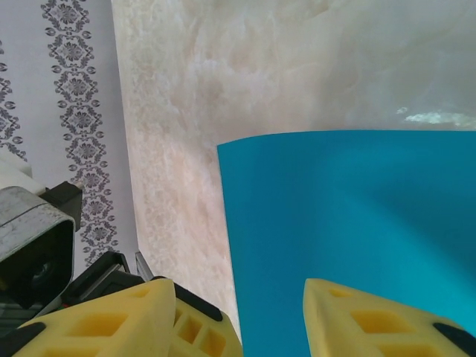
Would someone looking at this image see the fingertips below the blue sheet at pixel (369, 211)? yes
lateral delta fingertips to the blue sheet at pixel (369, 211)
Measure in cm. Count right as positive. 5.2
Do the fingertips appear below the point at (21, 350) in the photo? no
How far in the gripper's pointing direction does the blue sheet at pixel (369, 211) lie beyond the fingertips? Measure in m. 0.032
